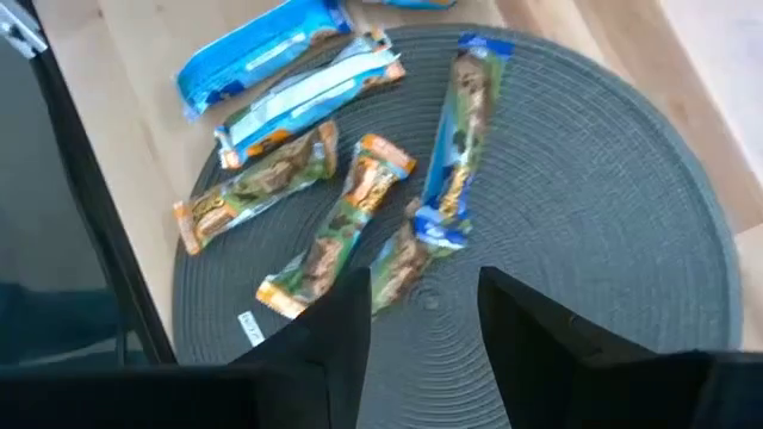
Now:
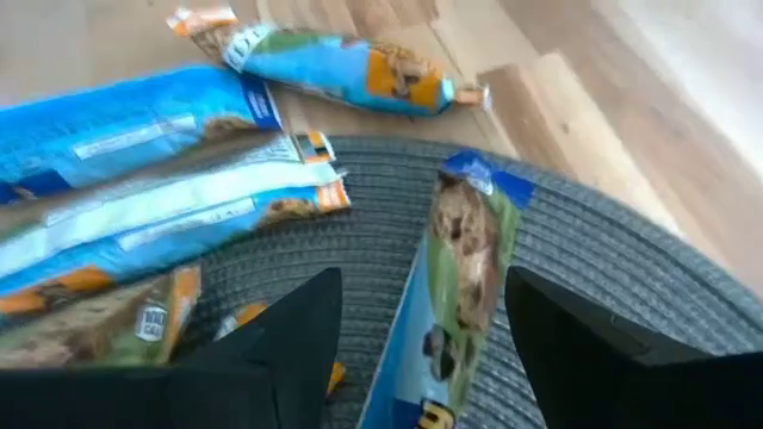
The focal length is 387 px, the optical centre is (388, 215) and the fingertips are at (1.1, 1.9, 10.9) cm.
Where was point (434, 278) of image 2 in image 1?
[455, 108]
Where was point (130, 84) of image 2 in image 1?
[263, 18]
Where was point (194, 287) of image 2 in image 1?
[333, 131]
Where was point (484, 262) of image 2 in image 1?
[482, 96]
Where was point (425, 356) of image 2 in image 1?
[453, 145]
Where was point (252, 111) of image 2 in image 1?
[333, 23]
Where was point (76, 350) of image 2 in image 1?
[293, 165]
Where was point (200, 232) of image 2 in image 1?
[329, 102]
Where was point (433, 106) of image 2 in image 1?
[447, 2]
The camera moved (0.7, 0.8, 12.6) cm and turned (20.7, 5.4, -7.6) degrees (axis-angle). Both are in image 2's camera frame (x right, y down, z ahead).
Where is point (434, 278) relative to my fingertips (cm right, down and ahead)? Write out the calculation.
Match in image 1: (455, 108)
Lens distortion: small
Corrected for the turn = (455, 108) rotated by (-20.7, -5.4, 7.6) degrees = (420, 258)
Disparity in y = 258 - 278 = -20 px
Pixels from centre = 258 - 215 = 43 px
Depth = (focal length × move down - pixels from centre × move ahead) / disparity = (387 × 0.8 - 43 × 12.6) / (-20) = (309.6 - 541.8) / (-20) = -232.2 / (-20) = 11.6 cm
Right of the camera = (x - centre x) × depth / focal length = (434 - 388) × 11.6 / 387 = 1.4 cm
Down from the camera = (y - centre y) × depth / focal length = (278 - 215) × 11.6 / 387 = 1.9 cm
From the fingertips = (right, down, depth) - fingertips = (1.4, 1.9, 11.6) - (1.1, 1.9, 10.9) = (0.3, 0.0, 0.7) cm
Would the fingertips close on that exact spot? maybe
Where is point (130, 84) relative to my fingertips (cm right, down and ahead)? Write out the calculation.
Match in image 1: (263, 18)
Lens distortion: small
Corrected for the turn = (263, 18) rotated by (-20.7, -5.4, 7.6) degrees = (254, 154)
Disparity in x = 254 - 130 = 124 px
Pixels from centre = 254 - 388 = -134 px
Depth = (focal length × move right - pixels from centre × move ahead) / disparity = (387 × 0.7 - (-134) × 12.6) / 124 = (270.9 - (-1688.4)) / 124 = 1959.3 / 124 = 15.8 cm
Right of the camera ≈ -10.7 cm
Down from the camera ≈ -5.4 cm
From the fingertips = (right, down, depth) - fingertips = (-10.7, -5.4, 15.8) - (1.1, 1.9, 10.9) = (-11.8, -7.3, 4.9) cm
Would the fingertips close on that exact spot? no
